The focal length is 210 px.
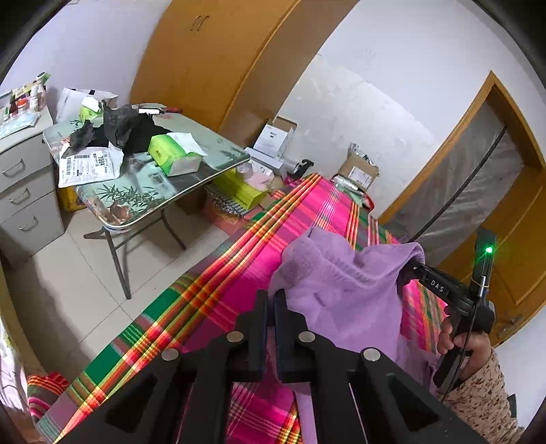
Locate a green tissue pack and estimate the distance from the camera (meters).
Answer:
(174,154), 0.424 meters

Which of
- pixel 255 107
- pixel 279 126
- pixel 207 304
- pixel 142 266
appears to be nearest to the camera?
pixel 207 304

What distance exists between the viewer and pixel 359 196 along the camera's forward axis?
3.616ft

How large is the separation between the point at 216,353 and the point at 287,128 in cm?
132.5

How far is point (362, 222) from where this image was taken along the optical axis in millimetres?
521

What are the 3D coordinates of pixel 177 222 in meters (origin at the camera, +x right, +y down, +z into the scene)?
(-0.524, -0.098, 1.091)

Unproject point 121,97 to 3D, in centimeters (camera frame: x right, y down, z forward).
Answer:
(-95.0, -91.1, 84.2)

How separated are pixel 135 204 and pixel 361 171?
1108mm

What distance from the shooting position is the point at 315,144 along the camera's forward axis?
121.1cm

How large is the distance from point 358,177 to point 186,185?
3.149 feet

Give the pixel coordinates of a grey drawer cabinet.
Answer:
[24, 191]

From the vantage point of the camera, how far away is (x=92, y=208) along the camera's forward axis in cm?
28.9

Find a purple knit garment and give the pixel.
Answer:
[345,294]

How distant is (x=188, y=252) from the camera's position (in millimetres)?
1014

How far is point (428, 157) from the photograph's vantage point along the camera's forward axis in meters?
0.94

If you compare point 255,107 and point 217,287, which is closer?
point 217,287

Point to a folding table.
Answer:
(191, 184)

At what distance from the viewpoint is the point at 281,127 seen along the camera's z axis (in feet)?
3.85

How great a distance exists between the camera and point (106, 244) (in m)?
0.78

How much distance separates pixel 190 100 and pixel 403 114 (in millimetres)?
1171

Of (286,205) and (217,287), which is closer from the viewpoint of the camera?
(217,287)
